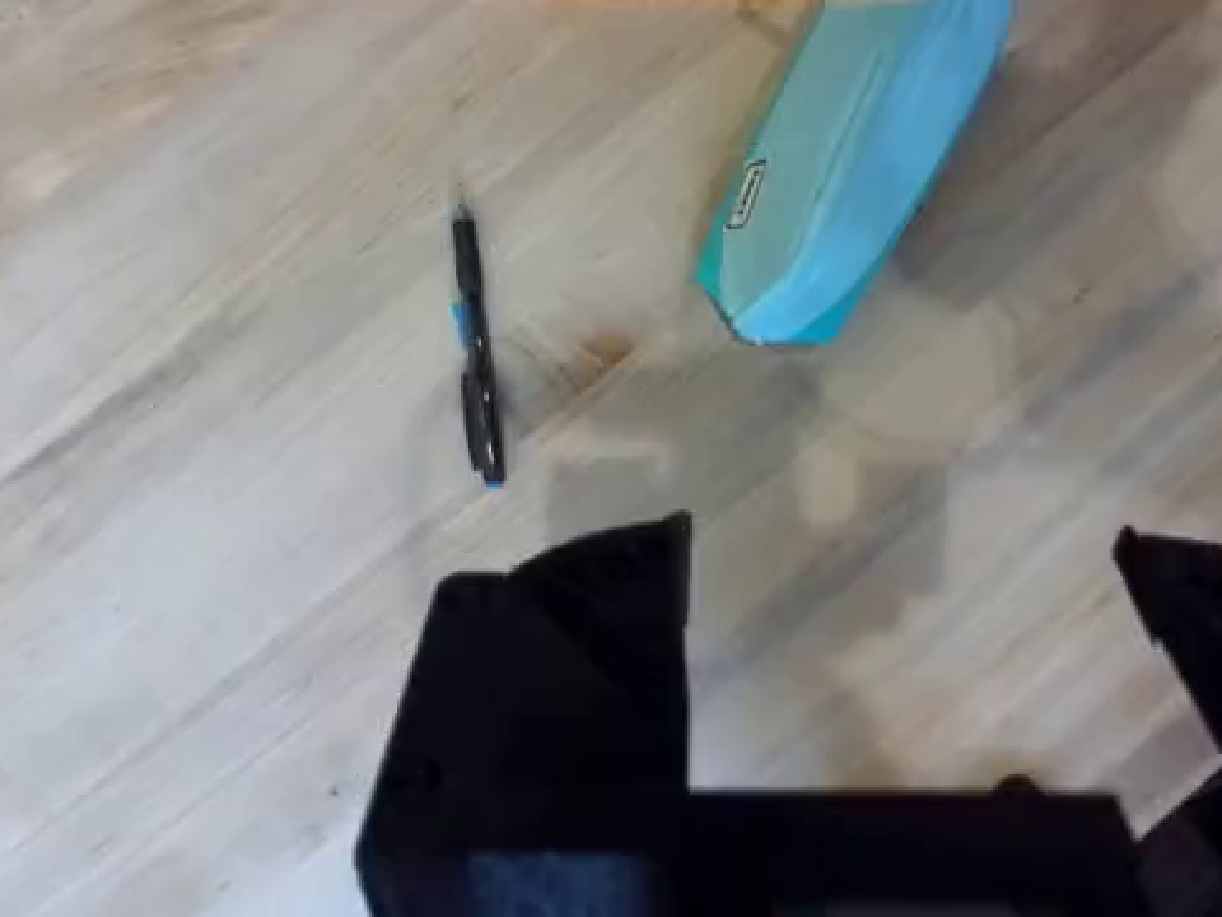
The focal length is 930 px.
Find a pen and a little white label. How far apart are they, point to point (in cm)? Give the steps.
Pen: pixel (479, 385), depth ≈ 43.9 cm
Little white label: pixel (757, 166), depth ≈ 41.6 cm
Offset across the image ≈ 16.1 cm
Depth offset = 43.9 - 41.6 = 2.3 cm
Total distance = sqrt(offset across the image^2 + depth offset^2) = sqrt(16.1^2 + 2.3^2) = 16.3 cm
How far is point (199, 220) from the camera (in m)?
0.431
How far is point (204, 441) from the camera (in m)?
0.436
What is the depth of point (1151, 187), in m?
0.468
